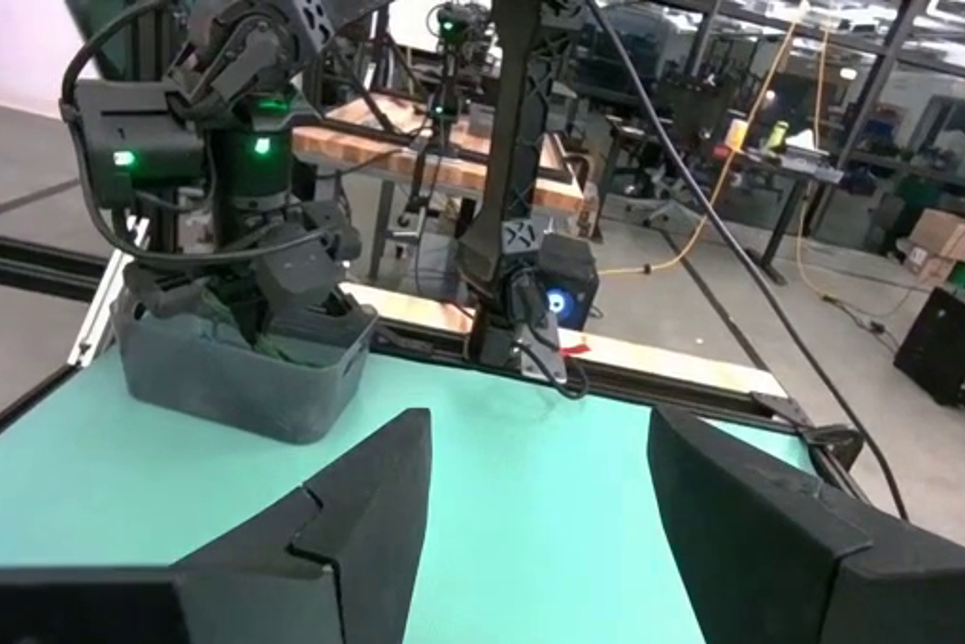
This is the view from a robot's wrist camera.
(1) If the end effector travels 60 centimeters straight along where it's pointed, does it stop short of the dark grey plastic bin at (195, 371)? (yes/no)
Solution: no
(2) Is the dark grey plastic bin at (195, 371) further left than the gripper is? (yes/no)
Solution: yes
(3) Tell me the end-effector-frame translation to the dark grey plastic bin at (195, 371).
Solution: left by 24.4 centimeters, down by 13.7 centimeters, forward by 33.4 centimeters
